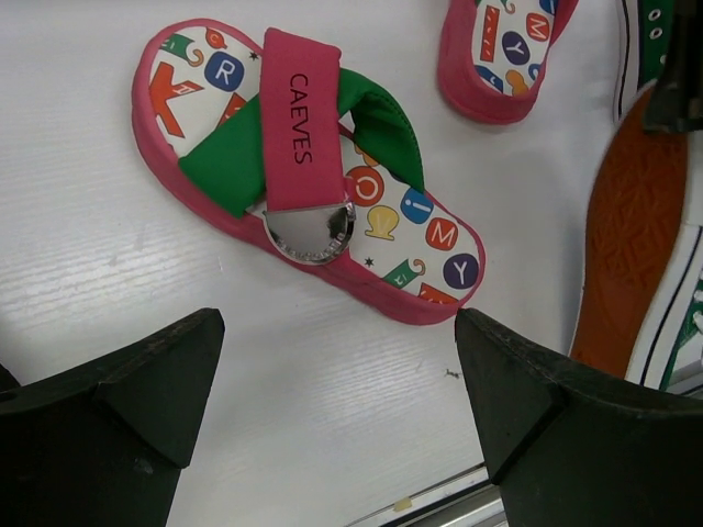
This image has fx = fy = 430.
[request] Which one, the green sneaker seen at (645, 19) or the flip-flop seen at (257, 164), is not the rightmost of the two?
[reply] The flip-flop
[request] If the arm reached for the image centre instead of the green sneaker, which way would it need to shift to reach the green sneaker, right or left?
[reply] Right
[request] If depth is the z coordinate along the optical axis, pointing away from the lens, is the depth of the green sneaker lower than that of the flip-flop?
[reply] No
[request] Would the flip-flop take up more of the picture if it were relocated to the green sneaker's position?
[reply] No
